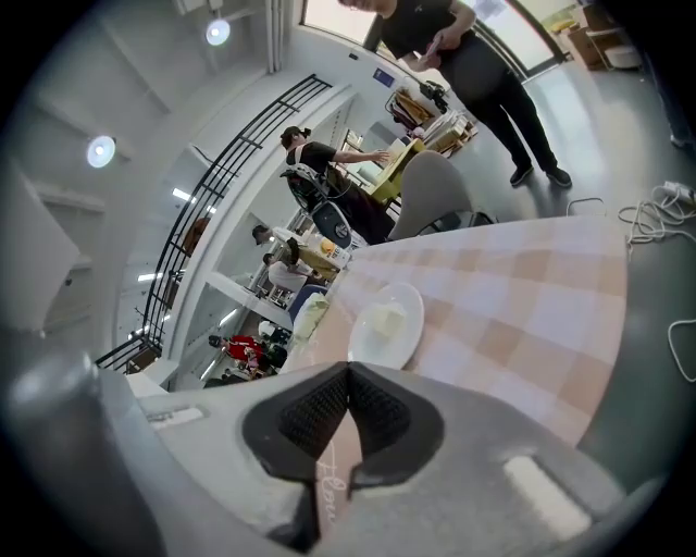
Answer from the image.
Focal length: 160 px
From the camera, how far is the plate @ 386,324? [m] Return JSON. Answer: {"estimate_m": 0.23}
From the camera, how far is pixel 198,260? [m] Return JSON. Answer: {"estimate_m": 2.32}
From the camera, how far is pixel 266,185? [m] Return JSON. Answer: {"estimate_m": 2.62}
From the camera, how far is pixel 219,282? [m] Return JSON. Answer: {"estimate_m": 2.51}
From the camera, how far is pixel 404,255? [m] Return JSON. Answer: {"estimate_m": 0.30}
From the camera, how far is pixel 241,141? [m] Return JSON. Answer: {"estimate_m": 2.41}
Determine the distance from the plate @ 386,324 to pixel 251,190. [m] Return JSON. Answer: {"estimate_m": 3.30}
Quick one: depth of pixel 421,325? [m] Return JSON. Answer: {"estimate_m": 0.18}
